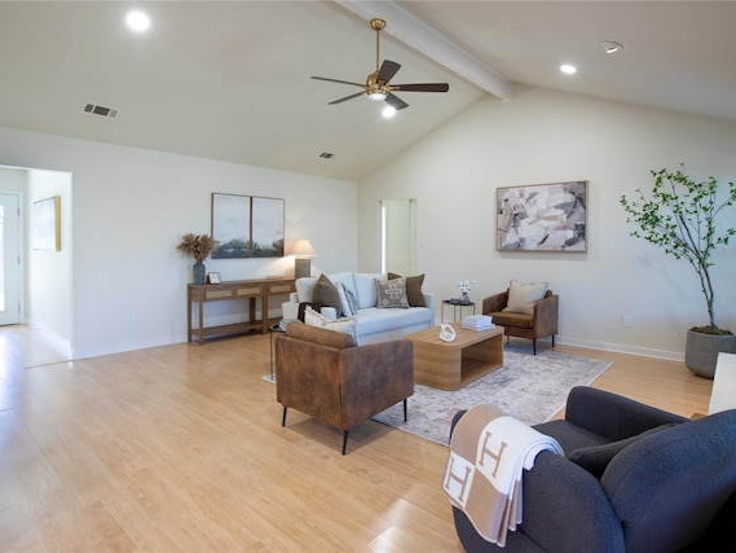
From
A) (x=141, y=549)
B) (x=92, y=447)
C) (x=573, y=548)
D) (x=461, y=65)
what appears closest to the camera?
(x=573, y=548)

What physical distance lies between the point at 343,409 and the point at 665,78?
3840 mm

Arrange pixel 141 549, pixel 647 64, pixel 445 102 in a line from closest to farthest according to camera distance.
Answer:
1. pixel 141 549
2. pixel 647 64
3. pixel 445 102

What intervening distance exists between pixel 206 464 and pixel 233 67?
3.71 meters

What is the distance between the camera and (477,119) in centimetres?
648

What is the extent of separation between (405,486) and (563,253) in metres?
4.40

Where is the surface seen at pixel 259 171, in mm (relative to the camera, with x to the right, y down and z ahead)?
(-1678, -1612, 6570)

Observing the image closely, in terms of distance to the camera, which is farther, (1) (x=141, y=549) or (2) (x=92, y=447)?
(2) (x=92, y=447)

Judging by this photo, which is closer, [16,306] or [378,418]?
[378,418]

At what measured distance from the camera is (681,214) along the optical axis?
4.78m

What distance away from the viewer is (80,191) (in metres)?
4.83

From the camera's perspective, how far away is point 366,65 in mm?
4876

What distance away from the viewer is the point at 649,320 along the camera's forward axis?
5.23 meters

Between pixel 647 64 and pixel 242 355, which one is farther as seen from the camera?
pixel 242 355

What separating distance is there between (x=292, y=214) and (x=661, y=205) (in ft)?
16.6

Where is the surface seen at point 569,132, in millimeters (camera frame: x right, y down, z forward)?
(2612, -1865, 5666)

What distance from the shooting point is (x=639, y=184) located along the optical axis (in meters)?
5.23

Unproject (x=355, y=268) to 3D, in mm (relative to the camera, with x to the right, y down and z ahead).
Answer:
(-257, -149, 8223)

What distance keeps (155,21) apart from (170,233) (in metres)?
2.74

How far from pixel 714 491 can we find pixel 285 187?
254 inches

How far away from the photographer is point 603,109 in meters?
5.40

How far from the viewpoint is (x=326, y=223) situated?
7634 millimetres

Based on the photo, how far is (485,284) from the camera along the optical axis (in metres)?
6.50
